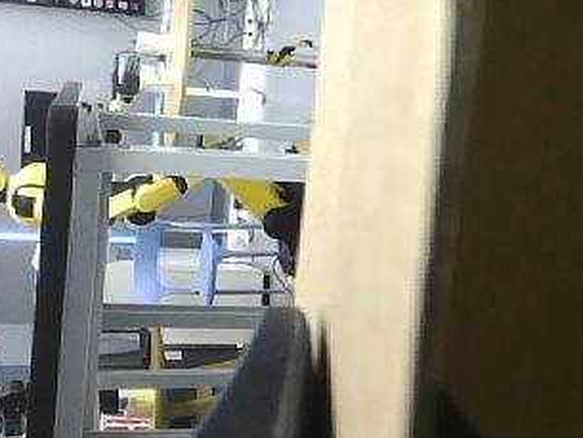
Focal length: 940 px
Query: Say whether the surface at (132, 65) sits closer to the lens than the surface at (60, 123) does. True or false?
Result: False.
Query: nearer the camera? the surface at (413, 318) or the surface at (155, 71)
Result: The surface at (413, 318).
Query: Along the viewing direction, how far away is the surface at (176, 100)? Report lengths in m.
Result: 4.97 metres.
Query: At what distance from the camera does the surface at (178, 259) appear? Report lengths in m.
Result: 6.02 metres.
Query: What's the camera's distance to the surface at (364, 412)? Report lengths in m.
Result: 0.09 metres.
